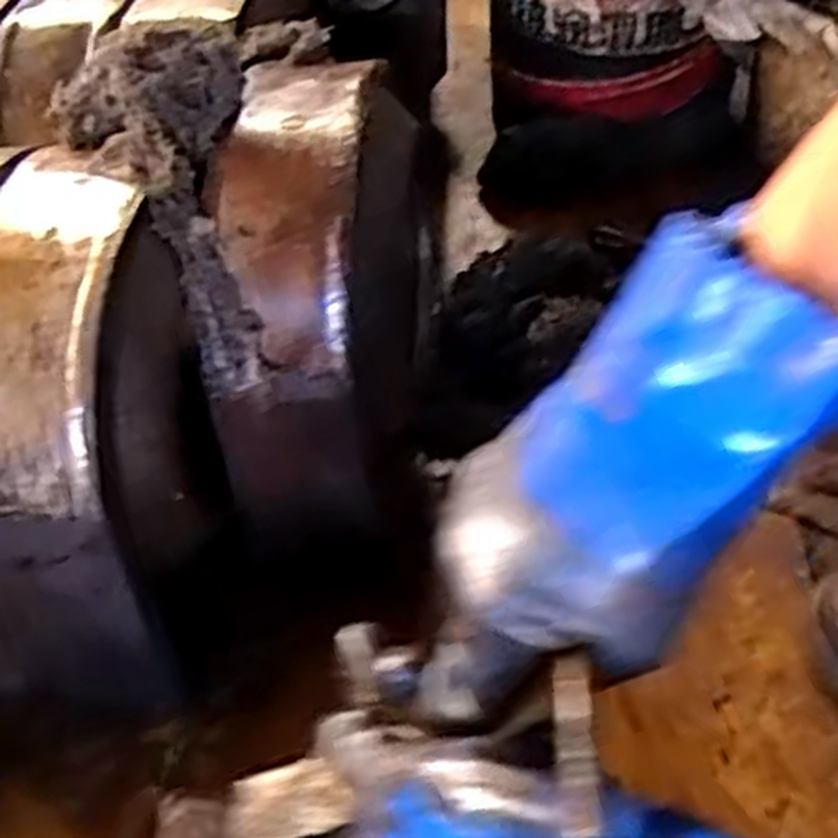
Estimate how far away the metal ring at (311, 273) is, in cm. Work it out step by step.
Edge pixels: (323, 64), (323, 540)
Real size: about 31.8 cm
Size in the image = 540 - 64 = 476 px
Focal length: about 1080 px
Distance = focal length * real size / size in the image = 1080 * 31.8 / 476 = 72.2 cm
